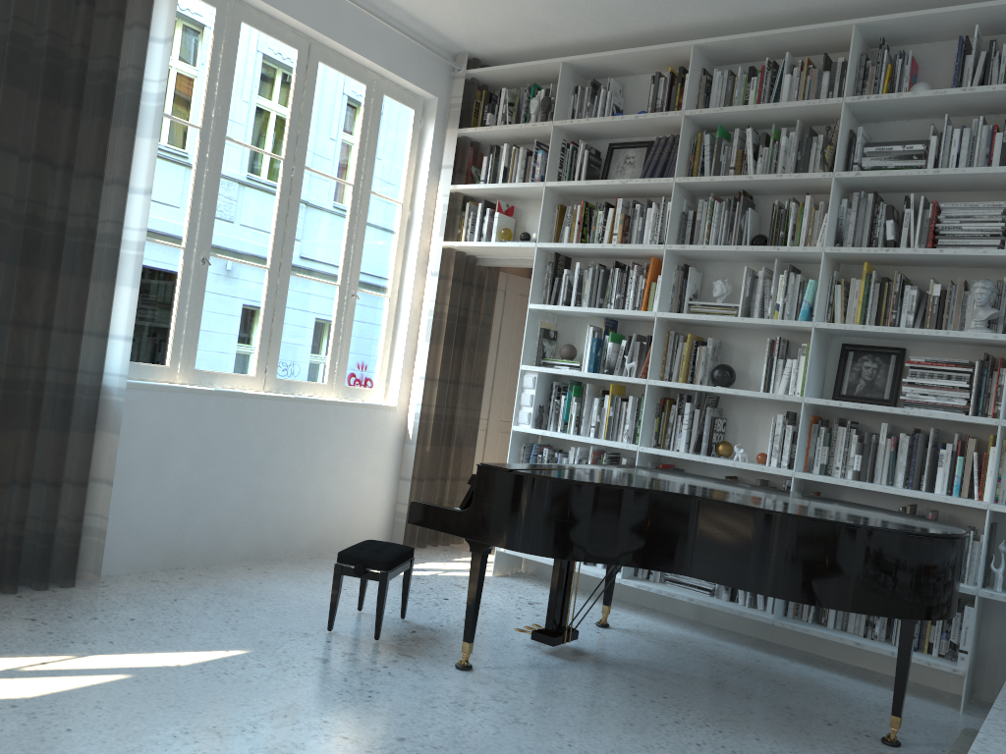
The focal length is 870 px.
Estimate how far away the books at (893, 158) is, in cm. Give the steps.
Edge pixels: (861, 162), (925, 158)
Real size ~ 31.4 cm
Size in the image = sqrt((925 - 861)**2 + (162 - 158)**2) = 64 px
Depth = focal length * real size / size in the image = 870 * 31.4 / 64 = 426.8 cm
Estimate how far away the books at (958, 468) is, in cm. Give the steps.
Edge pixels: (961, 440), (955, 497)
Real size ~ 26.5 cm
Size in the image = sqrt((961 - 955)**2 + (497 - 440)**2) = 57 px
Depth = focal length * real size / size in the image = 870 * 26.5 / 57 = 404.5 cm
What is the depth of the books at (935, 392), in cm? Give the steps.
Edge pixels: (901, 389), (970, 393)
Real size ~ 32.5 cm
Size in the image = sqrt((970 - 901)**2 + (393 - 389)**2) = 69 px
Depth = focal length * real size / size in the image = 870 * 32.5 / 69 = 409.8 cm
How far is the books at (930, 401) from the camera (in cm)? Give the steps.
Edge pixels: (900, 401), (968, 403)
Real size ~ 32.1 cm
Size in the image = sqrt((968 - 900)**2 + (403 - 401)**2) = 68 px
Depth = focal length * real size / size in the image = 870 * 32.1 / 68 = 410.7 cm
